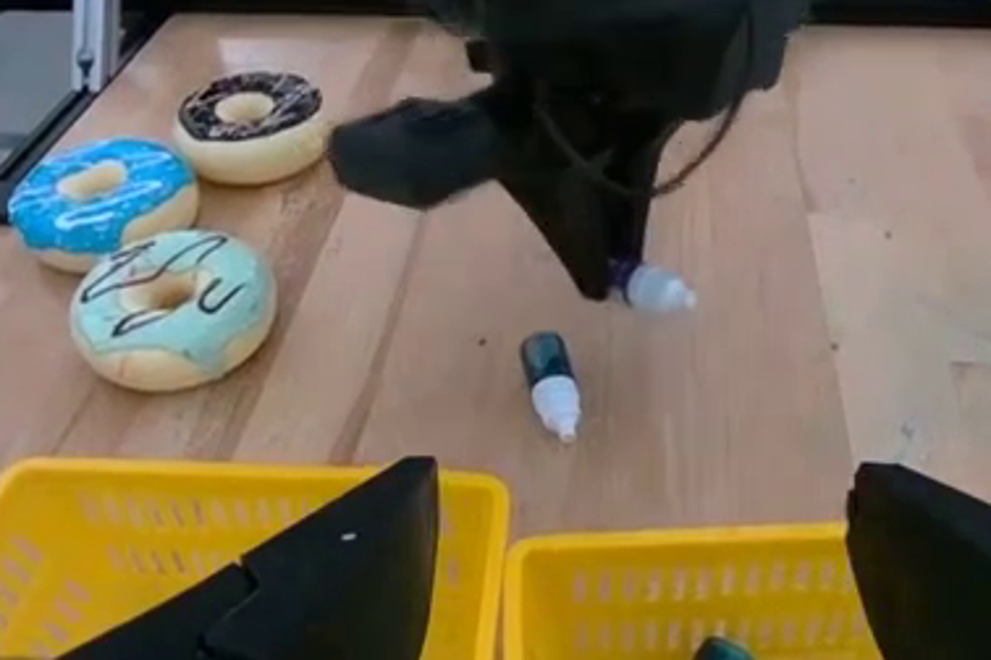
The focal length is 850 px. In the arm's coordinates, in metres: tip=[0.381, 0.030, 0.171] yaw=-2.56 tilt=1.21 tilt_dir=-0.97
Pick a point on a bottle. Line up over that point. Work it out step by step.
Bottle: at (557, 396)
Going straight down, the gripper lands: below the picture
Offset right in the picture ≈ -0.017 m
Offset up in the picture ≈ 0.160 m
Picture right, in the arm's axes = (cos(yaw), sin(yaw)) = (cos(-2.56), sin(-2.56)) = (-0.836, -0.549)
Picture up, in the arm's axes = (-sin(yaw), cos(yaw)) = (0.549, -0.836)
Move = offset right × picture right + offset up × picture up = -0.017 × (-0.836, -0.549) + 0.160 × (0.549, -0.836) = (0.102, -0.124) m
New position = tip + move = (0.381, 0.030) + (0.102, -0.124) = (0.483, -0.094) m
Length of the move = √(0.102² + (-0.124)²) = 0.161 m
Lined up before the move (within 0.02 m)? 0.161 ≥ 0.02, so no
